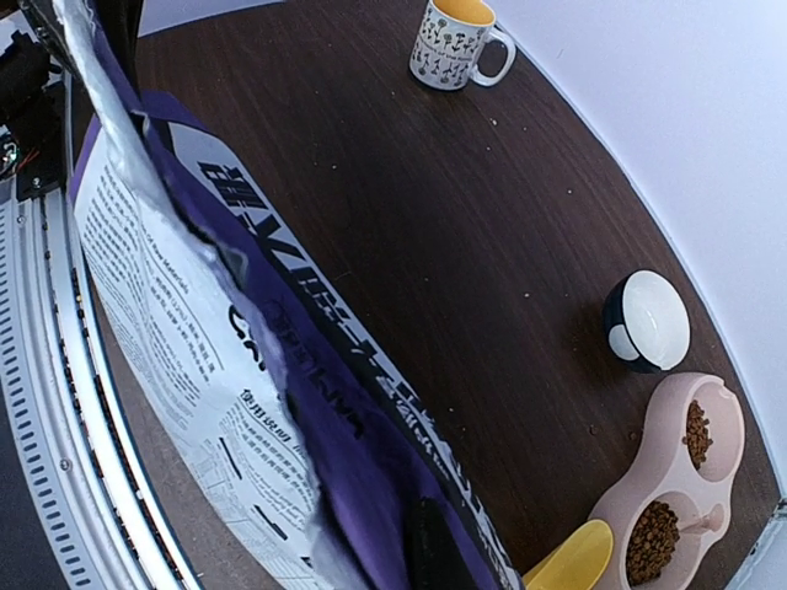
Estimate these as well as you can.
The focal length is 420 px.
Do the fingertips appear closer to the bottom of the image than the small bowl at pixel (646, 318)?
yes
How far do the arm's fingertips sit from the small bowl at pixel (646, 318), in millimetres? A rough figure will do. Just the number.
447
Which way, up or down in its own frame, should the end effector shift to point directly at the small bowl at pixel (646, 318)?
down
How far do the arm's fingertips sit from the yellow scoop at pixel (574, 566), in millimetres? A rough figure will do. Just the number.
318
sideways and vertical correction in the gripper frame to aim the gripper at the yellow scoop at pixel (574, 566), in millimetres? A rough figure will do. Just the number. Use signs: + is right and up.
(154, -255)
